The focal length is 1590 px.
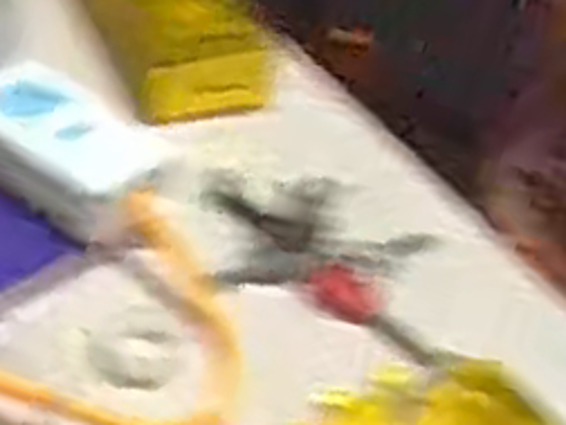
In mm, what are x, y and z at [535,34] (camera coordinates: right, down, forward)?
(175, -124, 1140)

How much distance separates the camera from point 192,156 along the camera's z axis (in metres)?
0.791

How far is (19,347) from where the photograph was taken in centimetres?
69.0

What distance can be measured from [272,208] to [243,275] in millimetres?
52

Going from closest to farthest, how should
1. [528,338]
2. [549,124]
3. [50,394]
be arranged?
[50,394] < [528,338] < [549,124]

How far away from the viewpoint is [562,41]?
3.626ft

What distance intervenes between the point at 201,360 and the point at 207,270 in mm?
50

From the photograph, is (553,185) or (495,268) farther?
(553,185)

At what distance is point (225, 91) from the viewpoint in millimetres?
844

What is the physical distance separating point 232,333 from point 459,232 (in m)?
0.141

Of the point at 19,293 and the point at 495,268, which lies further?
the point at 495,268

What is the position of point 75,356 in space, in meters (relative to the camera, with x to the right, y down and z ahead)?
(-0.091, 0.063, 0.695)

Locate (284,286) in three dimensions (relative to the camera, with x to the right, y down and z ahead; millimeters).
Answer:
(0, 34, 740)

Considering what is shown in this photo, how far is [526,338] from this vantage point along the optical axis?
0.746 metres

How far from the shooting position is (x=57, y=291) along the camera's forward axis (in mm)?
715

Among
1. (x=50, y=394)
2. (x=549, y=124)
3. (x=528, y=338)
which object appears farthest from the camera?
(x=549, y=124)

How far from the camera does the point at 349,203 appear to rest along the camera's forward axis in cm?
79.8

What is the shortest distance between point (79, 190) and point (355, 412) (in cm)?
16.6

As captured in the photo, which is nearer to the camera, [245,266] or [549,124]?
[245,266]

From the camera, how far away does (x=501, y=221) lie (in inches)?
44.65

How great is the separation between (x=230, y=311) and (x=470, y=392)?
0.110m

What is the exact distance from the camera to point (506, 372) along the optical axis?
72.1 centimetres

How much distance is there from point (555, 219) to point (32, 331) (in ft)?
1.694
